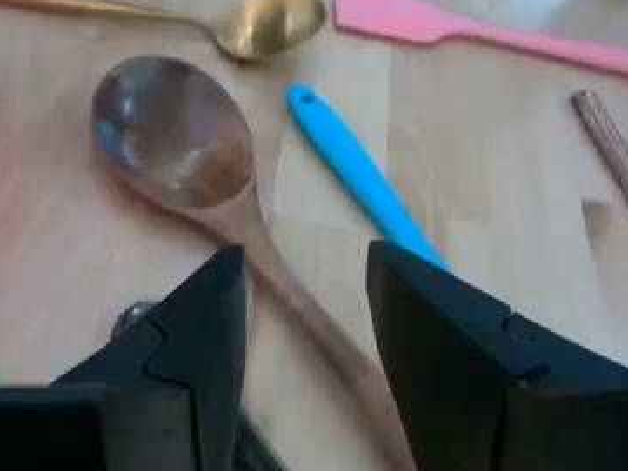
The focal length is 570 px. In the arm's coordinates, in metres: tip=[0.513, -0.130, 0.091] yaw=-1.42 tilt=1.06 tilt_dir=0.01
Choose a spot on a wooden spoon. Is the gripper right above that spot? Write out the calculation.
Wooden spoon: pixel (174, 145)
Where the gripper would land: (217, 400)
Offset right in the image ≈ -0.023 m
Offset up in the image ≈ 0.086 m
Image right, in the arm's axes = (cos(yaw), sin(yaw)) = (cos(-1.42), sin(-1.42)) = (0.150, -0.989)
Image up, in the arm's axes = (-sin(yaw), cos(yaw)) = (0.989, 0.150)
Move = offset right × image right + offset up × image up = -0.023 × (0.150, -0.989) + 0.086 × (0.989, 0.150) = (0.082, 0.036) m
New position = tip + move = (0.513, -0.130) + (0.082, 0.036) = (0.595, -0.094) m
Distance to move = √(0.082² + 0.036²) = 0.090 m
Lined up (within 0.02 m)? 0.090 ≥ 0.02, so no
